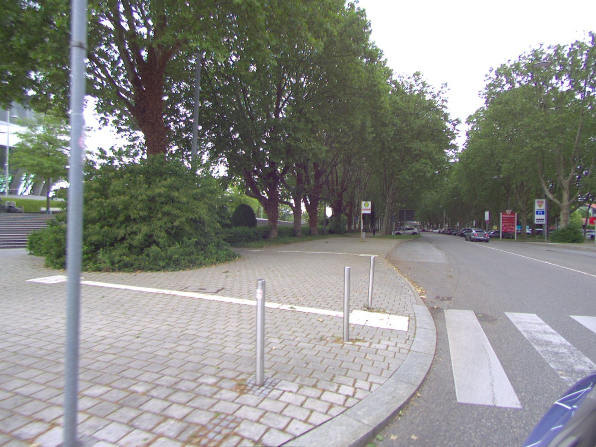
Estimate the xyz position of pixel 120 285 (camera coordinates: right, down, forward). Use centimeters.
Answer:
(-381, 129, 771)

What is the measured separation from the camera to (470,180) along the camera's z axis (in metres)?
80.4

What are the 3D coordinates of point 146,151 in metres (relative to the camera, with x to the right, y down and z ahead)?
(-5.98, -2.74, 14.19)

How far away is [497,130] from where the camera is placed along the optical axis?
4435 centimetres

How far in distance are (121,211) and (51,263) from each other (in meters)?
2.34

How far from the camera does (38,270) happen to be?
930cm

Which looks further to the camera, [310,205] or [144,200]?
[310,205]

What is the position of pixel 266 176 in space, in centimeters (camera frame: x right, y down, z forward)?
(-237, -342, 2748)

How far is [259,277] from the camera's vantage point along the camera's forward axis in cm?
924

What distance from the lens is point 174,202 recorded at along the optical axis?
11.6 m

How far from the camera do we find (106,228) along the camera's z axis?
1001cm

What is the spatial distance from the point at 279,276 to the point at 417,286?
3.44m

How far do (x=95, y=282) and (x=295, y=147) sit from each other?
583 inches

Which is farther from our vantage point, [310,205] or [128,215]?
[310,205]

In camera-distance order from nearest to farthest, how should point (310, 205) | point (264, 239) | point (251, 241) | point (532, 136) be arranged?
point (251, 241) → point (264, 239) → point (310, 205) → point (532, 136)

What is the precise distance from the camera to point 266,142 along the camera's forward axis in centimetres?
2119

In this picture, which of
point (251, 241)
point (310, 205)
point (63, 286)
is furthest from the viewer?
point (310, 205)

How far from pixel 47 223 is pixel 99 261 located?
247 cm

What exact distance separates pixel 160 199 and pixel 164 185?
62 centimetres

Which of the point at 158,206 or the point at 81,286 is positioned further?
the point at 158,206

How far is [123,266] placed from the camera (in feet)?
32.2

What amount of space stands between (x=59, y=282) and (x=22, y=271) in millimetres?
2116

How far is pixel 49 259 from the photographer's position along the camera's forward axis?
9707mm
